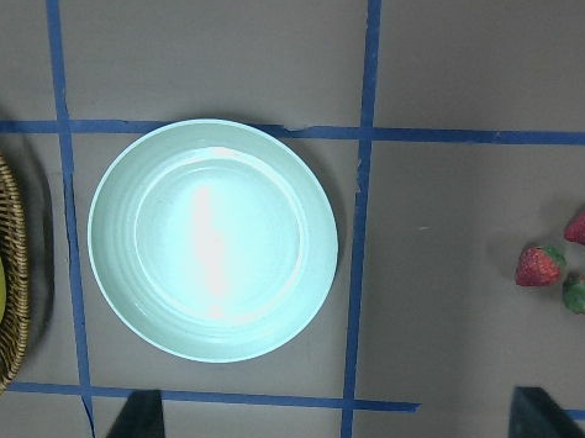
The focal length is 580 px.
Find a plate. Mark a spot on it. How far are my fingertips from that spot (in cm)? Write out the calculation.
Where the fingertips would meet: at (335, 403), depth ≈ 15.9 cm
Plate: at (214, 243), depth ≈ 47.0 cm
Ahead = object depth − fingertip depth = 47.0 − 15.9 = 31.1 cm
Right of the fingertips ≈ -7.6 cm
Down from the fingertips ≈ -5.5 cm
Distance = √(ahead² + right² + down²) = √(31.1² + (-7.6)² + (-5.5)²) = 32.5 cm
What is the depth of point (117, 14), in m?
0.43
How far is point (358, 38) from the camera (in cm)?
42.5
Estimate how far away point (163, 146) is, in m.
0.44
